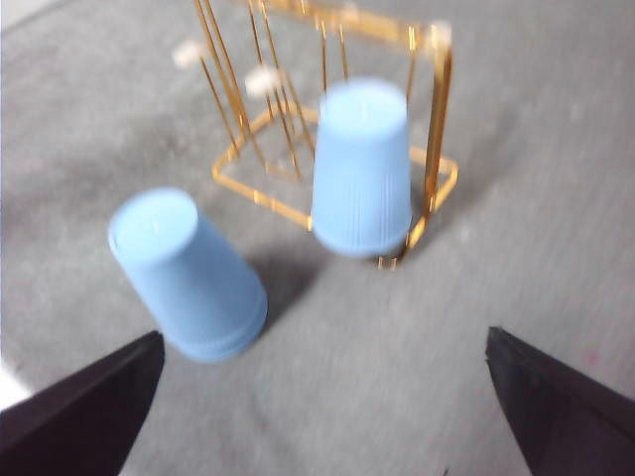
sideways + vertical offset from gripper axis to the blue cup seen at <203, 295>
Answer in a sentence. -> To line the gripper up with the blue cup seen at <203, 295> in its own frame, it should move 3.2 in to the left and 2.8 in down.
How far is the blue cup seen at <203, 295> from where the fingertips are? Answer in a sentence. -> The fingertips are 7.5 in from the blue cup seen at <203, 295>.
